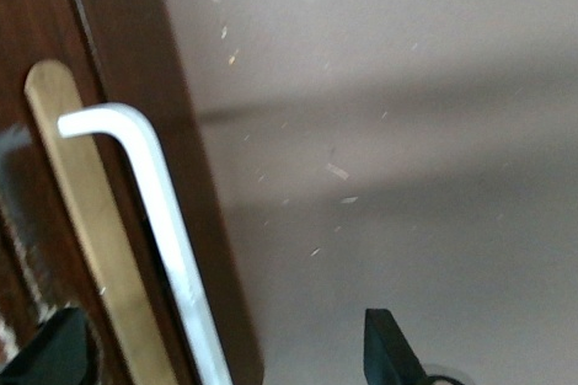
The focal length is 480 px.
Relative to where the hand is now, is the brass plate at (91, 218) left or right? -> left
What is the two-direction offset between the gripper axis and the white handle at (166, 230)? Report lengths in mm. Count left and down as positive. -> [+23, -29]
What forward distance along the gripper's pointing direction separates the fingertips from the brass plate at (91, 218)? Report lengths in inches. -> 0.9
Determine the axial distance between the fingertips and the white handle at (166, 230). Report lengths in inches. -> 0.8
